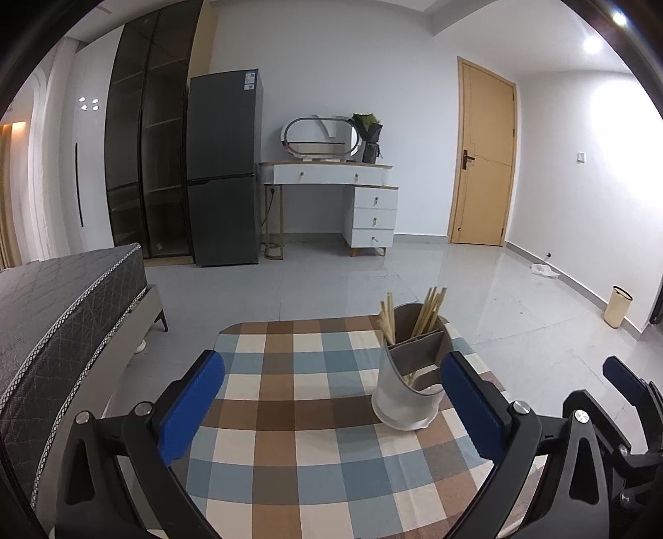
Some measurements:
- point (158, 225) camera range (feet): 5.2
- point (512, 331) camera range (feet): 3.7
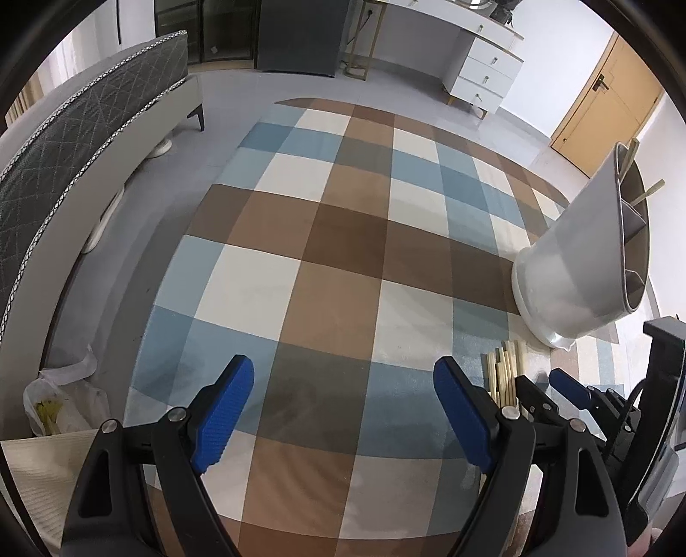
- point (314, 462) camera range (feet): 0.4
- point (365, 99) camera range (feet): 3.5
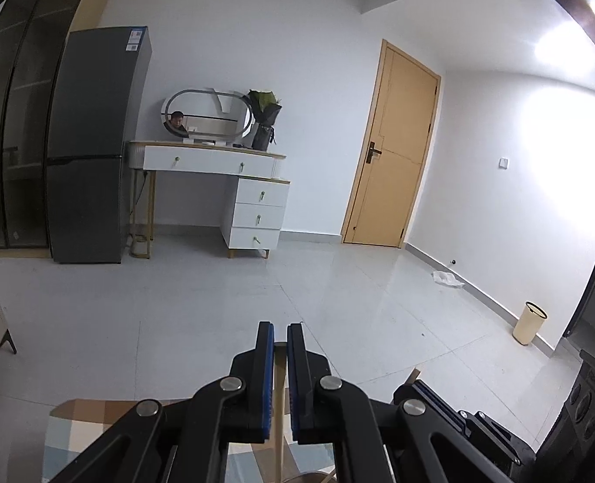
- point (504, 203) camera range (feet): 6.3
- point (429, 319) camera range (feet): 5.1
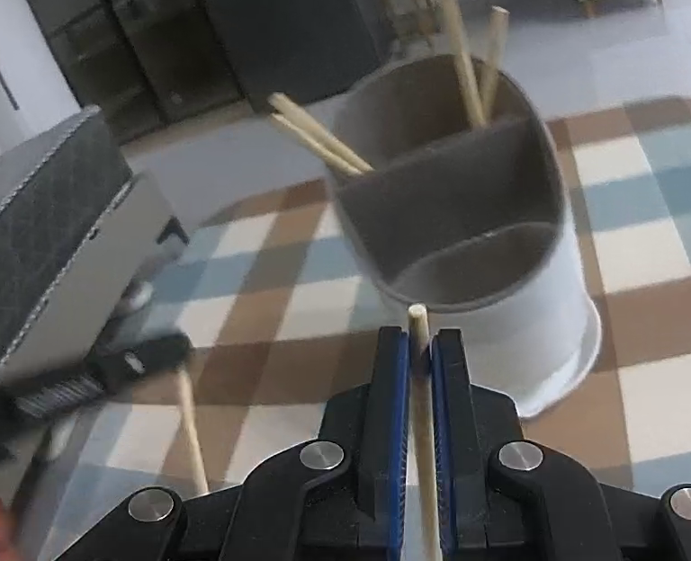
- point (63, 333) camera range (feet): 3.0
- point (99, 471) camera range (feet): 1.3
